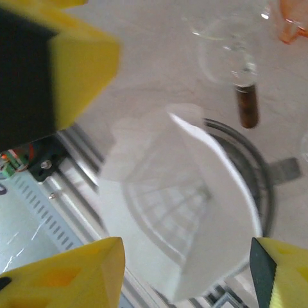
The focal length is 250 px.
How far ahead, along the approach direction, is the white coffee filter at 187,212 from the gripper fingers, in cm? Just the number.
9.1

